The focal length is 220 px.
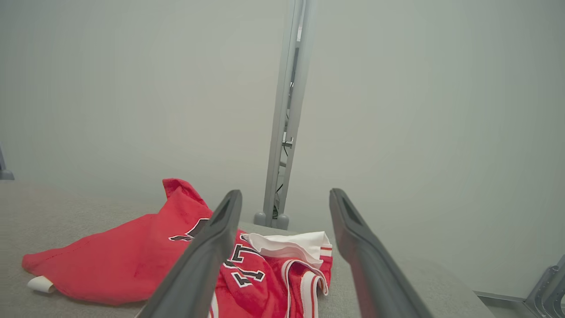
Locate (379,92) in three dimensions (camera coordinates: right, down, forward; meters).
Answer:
(0.273, -0.183, 0.605)

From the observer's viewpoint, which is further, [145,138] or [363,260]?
[145,138]

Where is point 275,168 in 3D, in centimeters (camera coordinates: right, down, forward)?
(-1.9, 3.2, 68.9)

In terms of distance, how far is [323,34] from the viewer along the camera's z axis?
580mm

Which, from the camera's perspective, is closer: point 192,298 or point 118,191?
point 192,298

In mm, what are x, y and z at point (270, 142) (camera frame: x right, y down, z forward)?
(-32, -46, 665)

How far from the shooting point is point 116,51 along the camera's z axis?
2.005 ft

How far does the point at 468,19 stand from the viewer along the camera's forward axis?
53.4cm

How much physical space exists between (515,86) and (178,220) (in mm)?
889

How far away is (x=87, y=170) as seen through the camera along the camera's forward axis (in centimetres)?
71.6

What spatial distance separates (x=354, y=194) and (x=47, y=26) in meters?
1.050

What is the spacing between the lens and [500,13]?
0.521 meters

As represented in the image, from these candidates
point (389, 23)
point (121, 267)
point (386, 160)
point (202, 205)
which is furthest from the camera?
point (386, 160)

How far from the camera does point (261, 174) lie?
2.277ft

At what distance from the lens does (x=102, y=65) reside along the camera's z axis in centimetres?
62.3

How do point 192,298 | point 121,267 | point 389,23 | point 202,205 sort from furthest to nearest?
1. point 389,23
2. point 202,205
3. point 121,267
4. point 192,298

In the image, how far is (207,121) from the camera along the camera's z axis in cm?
65.6

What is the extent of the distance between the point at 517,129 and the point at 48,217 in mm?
1108

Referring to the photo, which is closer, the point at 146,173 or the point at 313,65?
the point at 313,65

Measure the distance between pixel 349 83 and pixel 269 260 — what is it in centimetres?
50.6

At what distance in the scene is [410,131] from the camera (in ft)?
2.051

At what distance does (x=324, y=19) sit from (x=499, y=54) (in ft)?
1.553

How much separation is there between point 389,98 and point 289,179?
0.372 m
